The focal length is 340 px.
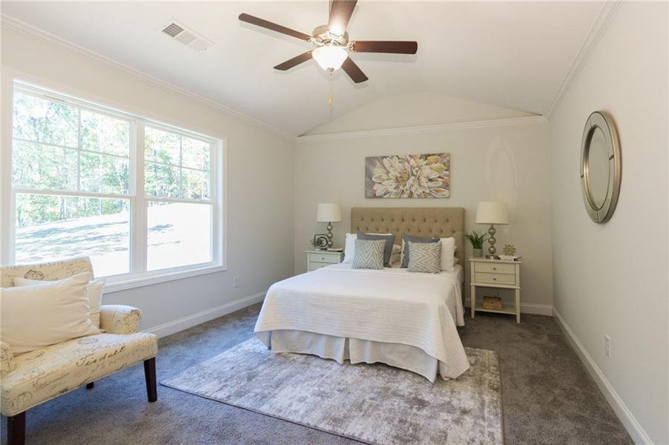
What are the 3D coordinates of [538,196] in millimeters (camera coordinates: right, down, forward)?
(2598, -326, 4324)

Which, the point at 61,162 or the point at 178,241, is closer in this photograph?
the point at 61,162

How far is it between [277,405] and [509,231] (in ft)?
12.0

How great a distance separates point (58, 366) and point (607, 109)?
3.60m

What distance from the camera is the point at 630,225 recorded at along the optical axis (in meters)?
1.89

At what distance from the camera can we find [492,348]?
3.19 meters

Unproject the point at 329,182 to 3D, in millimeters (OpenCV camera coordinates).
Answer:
(-78, -642, 5484)

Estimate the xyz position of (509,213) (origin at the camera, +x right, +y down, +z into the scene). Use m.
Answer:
(2.30, -0.12, 4.47)

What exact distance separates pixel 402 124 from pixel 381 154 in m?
0.52

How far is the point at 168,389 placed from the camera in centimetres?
241

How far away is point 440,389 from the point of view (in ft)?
7.83

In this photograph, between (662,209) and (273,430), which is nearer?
(662,209)

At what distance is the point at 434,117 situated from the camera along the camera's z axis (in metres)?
4.85

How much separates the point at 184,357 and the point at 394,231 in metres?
3.08

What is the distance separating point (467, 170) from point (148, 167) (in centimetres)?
393

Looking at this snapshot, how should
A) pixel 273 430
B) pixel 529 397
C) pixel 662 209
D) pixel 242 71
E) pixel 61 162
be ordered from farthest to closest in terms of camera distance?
1. pixel 242 71
2. pixel 61 162
3. pixel 529 397
4. pixel 273 430
5. pixel 662 209

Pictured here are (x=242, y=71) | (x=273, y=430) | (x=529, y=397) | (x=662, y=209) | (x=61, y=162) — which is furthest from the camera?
(x=242, y=71)

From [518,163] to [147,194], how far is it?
4.44 m

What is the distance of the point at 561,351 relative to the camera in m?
3.09

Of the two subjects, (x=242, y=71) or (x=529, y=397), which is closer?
(x=529, y=397)

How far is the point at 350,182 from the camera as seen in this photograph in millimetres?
5332

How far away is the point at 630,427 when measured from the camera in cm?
188

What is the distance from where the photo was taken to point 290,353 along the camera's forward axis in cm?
304
